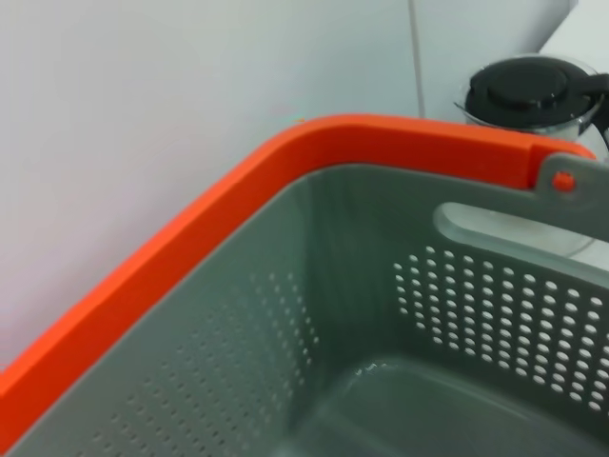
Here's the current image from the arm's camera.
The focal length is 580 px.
Is point (154, 83) less than 15 centimetres out from the lens? True or false? false
How far from the camera would you say point (361, 274) is (centimetres)? 34.0
How far is point (458, 233) from me, looking through this camera (centimetres)? 29.5
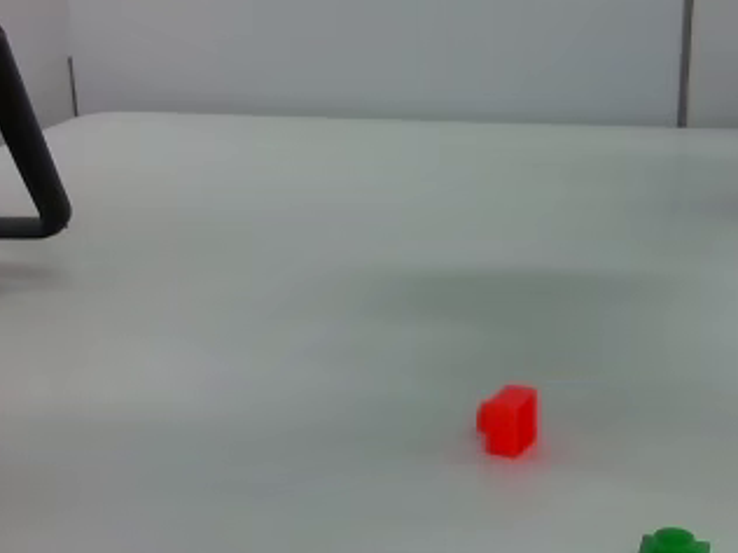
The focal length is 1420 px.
Is point (265, 236) less than 200 centimetres out from the lens? True or false? true
How far from the camera would you say point (650, 169) is (centimetres)? 71.1
How far is point (405, 374) from me, looking through this camera (centimetres)? 45.5
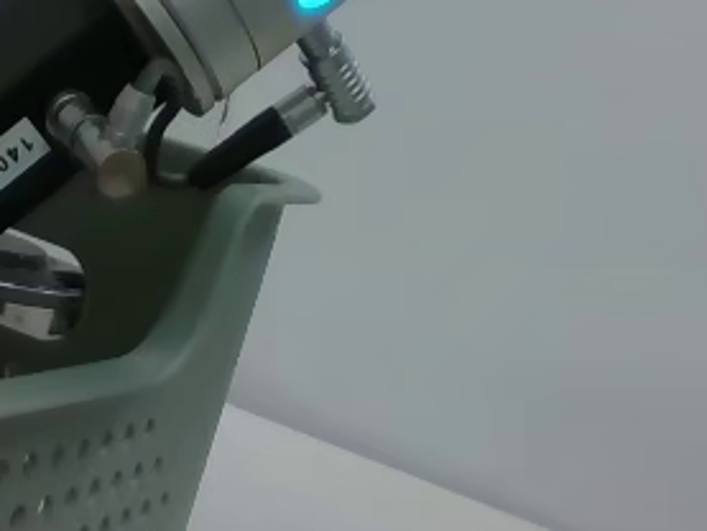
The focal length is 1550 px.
Is point (550, 131) less than 200 centimetres out from the lens? True or false? true
How far from the camera would you say point (544, 527) is (centimetres)? 92.4
How far is point (657, 519) from me, looking through this camera (centimetres)? 90.3
